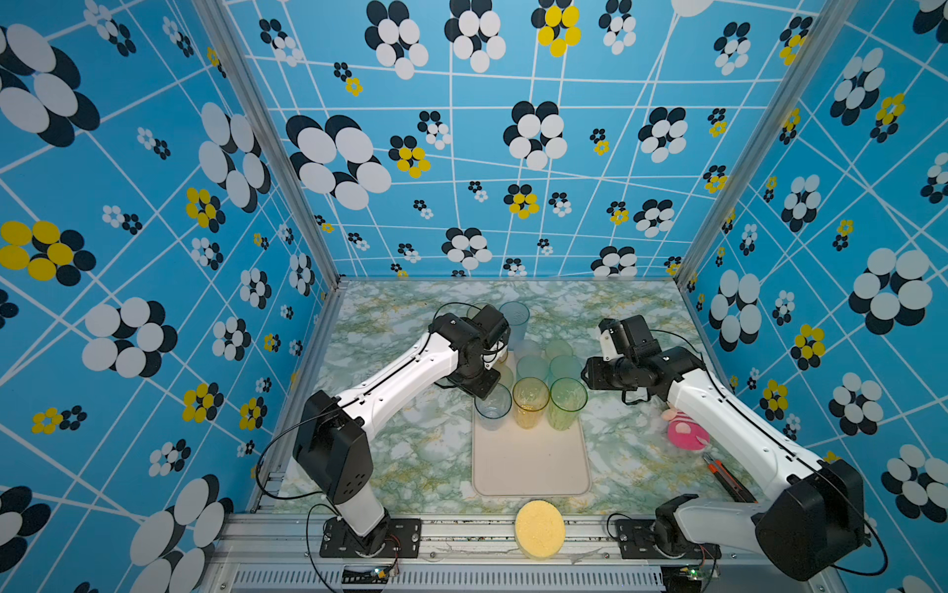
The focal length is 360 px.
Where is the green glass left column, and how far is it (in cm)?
(566, 393), 83.0 cm
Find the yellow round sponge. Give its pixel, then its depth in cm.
(540, 532), 73.5 cm
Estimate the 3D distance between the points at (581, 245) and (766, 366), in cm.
57.9
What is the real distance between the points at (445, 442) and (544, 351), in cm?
33.8
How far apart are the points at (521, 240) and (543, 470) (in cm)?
67.1
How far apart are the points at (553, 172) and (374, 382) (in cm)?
75.7
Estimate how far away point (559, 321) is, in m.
1.122
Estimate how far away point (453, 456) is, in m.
0.866
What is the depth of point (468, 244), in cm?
117.0
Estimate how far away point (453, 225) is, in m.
1.106
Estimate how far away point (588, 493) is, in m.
0.804
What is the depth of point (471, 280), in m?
1.251
